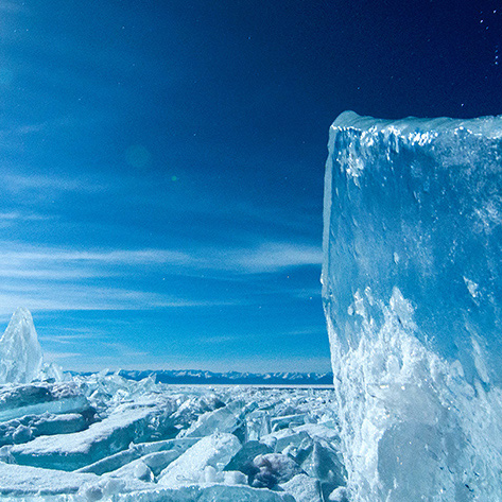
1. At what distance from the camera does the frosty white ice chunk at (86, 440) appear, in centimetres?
290.5 cm
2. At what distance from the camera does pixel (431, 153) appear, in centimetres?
171.1 cm
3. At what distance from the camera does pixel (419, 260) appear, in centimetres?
177.7 cm
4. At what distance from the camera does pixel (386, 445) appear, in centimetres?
180.5 cm
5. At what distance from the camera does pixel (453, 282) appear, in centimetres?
169.9 cm
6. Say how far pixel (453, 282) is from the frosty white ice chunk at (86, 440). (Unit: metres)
2.212 m
